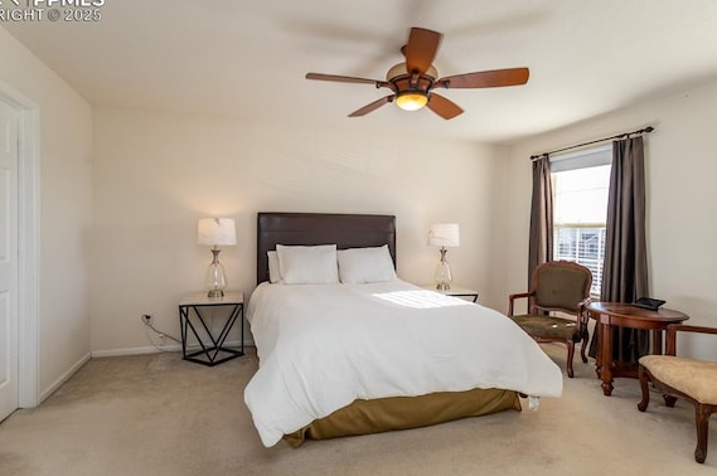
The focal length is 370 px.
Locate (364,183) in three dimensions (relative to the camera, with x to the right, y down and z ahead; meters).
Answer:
(0.07, -0.70, 4.76)

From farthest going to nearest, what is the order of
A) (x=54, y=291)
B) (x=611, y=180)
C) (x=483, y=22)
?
(x=611, y=180), (x=54, y=291), (x=483, y=22)

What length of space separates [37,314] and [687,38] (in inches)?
191

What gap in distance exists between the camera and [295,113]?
400 cm

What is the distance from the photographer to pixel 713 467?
2095 mm

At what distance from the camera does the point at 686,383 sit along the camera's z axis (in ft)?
7.59

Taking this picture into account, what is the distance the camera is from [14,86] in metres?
2.46

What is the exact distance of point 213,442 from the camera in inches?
87.5

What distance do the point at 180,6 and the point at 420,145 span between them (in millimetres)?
3413

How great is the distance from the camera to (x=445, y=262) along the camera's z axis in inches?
195

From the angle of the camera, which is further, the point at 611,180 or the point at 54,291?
the point at 611,180

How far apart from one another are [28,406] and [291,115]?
11.1 feet

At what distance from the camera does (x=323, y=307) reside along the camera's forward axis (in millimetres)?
2637

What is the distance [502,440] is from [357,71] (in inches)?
111

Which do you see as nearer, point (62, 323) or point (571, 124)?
point (62, 323)

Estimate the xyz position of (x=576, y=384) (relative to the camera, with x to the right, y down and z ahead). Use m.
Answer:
(1.89, 1.28, 3.25)

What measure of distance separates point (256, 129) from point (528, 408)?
12.5 ft

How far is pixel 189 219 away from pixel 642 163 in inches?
180

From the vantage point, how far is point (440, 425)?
2.50 m

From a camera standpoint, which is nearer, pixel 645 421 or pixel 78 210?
pixel 645 421

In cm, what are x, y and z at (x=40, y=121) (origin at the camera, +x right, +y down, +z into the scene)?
(-240, -88, 277)

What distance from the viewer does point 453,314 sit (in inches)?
101

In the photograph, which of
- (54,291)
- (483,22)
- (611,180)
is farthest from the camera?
(611,180)
